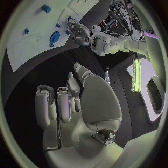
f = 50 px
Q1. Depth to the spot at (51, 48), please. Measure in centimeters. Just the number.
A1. 25.5

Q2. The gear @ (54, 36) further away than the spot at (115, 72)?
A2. no

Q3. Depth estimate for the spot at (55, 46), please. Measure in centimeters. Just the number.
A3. 27.2

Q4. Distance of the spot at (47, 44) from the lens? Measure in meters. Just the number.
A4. 0.186

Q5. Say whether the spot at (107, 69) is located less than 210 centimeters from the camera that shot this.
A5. no

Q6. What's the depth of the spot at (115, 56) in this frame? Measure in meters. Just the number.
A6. 2.151

